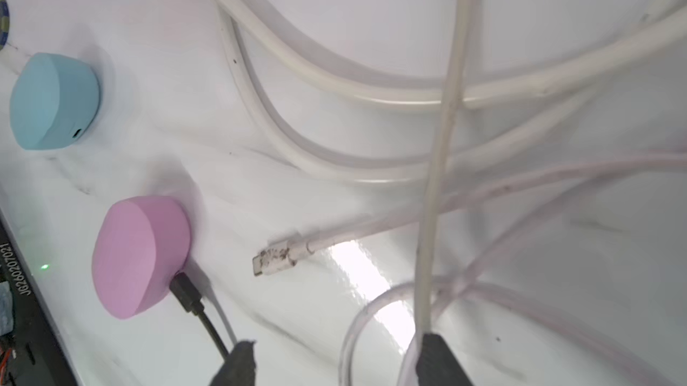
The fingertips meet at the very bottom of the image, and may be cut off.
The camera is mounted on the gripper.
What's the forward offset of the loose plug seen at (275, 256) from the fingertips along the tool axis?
2.3 in

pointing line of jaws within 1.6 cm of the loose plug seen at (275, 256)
Nope

